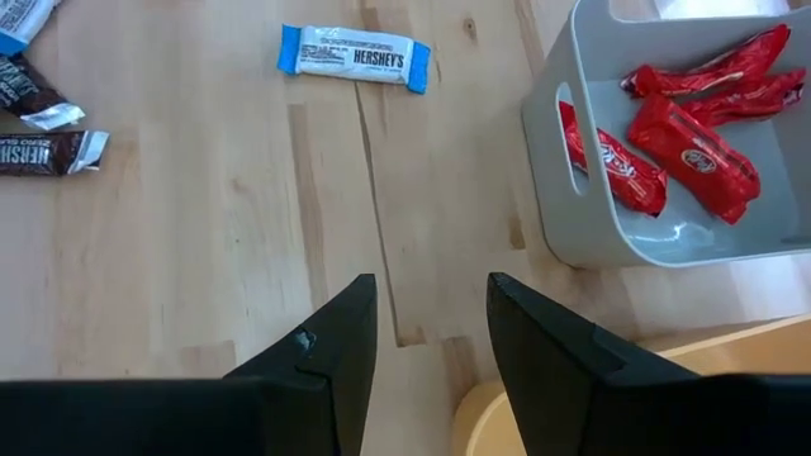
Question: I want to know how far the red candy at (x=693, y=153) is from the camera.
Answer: The range from the camera to the red candy at (x=693, y=153) is 24.8 centimetres.

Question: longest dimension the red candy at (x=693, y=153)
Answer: The span of the red candy at (x=693, y=153) along its longest direction is 8.5 centimetres.

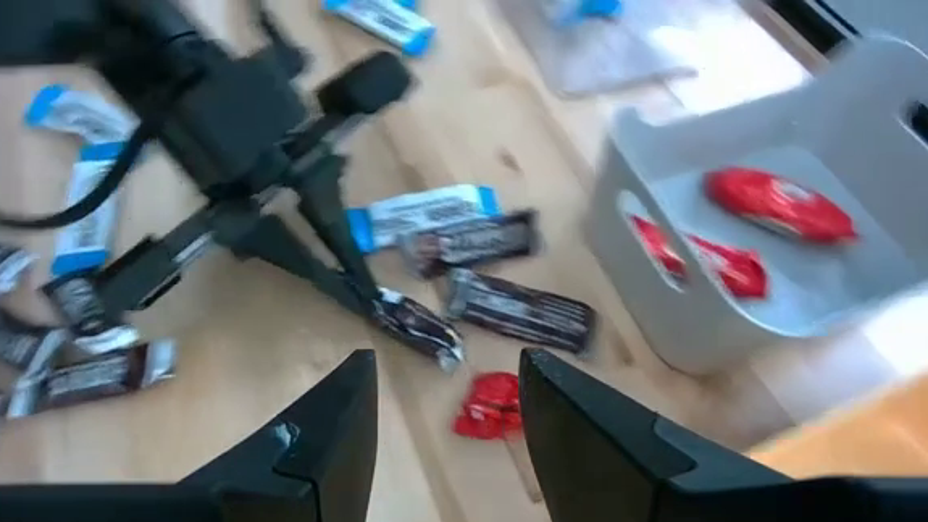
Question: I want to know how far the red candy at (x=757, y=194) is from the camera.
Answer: The range from the camera to the red candy at (x=757, y=194) is 31.3 centimetres.

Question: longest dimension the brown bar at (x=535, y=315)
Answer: The span of the brown bar at (x=535, y=315) along its longest direction is 8.0 centimetres.

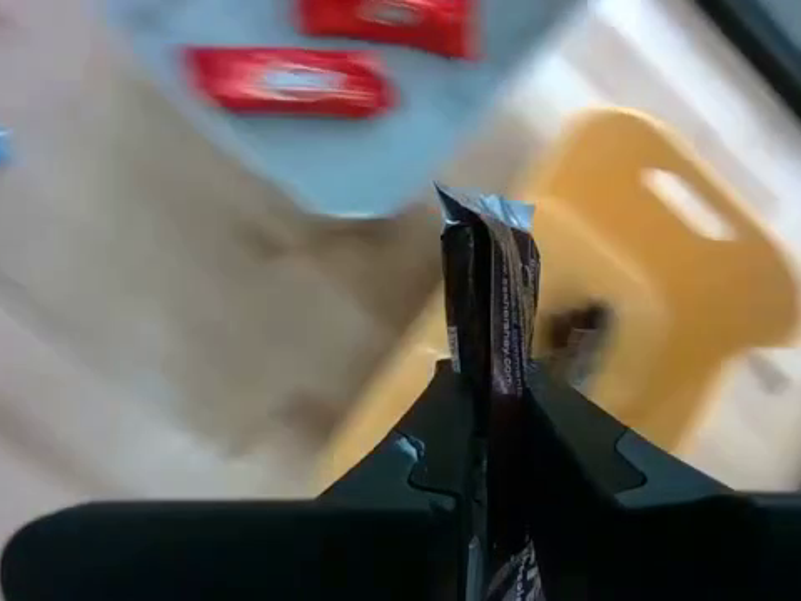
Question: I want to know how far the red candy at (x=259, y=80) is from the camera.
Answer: The range from the camera to the red candy at (x=259, y=80) is 23.3 centimetres.

